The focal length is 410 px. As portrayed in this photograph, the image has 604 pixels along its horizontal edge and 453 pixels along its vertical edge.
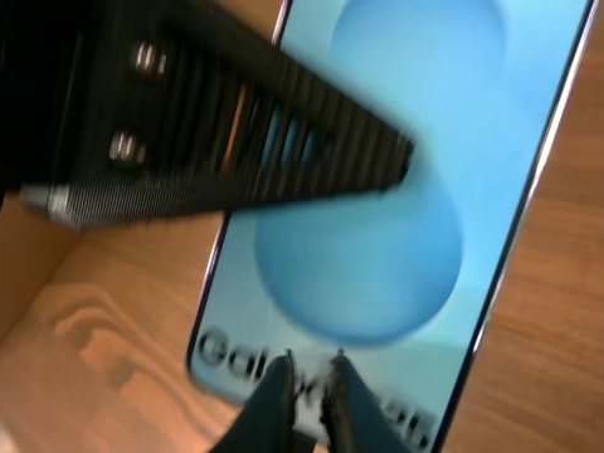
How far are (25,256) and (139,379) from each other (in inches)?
14.01

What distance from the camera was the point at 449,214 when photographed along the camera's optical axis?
0.098 meters

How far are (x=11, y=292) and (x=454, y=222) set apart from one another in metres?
0.847

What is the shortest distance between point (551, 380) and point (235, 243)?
14.28 inches

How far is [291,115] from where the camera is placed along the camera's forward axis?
0.317 ft

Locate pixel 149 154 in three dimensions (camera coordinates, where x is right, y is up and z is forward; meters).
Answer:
(-0.036, 0.017, 0.097)

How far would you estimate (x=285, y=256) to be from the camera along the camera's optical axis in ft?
0.357

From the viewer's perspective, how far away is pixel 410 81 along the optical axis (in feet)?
0.333

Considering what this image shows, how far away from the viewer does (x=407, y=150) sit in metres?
0.099

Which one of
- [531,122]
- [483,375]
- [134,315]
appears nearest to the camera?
[531,122]

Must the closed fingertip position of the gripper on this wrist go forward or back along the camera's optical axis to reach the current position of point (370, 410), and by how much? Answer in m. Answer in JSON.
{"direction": "back", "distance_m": 0.028}

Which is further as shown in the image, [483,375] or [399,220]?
[483,375]

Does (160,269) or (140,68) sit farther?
(160,269)

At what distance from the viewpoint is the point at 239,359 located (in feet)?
0.354

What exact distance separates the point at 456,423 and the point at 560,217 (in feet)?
0.784

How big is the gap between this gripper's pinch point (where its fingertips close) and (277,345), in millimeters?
15

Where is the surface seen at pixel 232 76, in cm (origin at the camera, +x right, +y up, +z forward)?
(-1.6, 3.6, 9.7)

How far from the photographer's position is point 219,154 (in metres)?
0.099

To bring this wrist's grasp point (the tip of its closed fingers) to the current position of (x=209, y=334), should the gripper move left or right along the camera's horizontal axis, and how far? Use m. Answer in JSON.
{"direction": "left", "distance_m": 0.027}

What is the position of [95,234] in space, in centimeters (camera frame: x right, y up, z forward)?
(-39.4, -1.6, 78.5)

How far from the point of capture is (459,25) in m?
0.099

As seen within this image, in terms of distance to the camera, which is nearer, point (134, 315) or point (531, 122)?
point (531, 122)

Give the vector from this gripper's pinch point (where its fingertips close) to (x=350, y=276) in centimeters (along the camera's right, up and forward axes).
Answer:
(1.0, 2.2, 1.0)

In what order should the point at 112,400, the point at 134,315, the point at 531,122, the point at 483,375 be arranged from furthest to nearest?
the point at 134,315 > the point at 112,400 > the point at 483,375 > the point at 531,122

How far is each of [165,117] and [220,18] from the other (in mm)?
26

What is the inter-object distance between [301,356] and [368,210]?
4.1 centimetres

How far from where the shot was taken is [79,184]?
0.095 metres
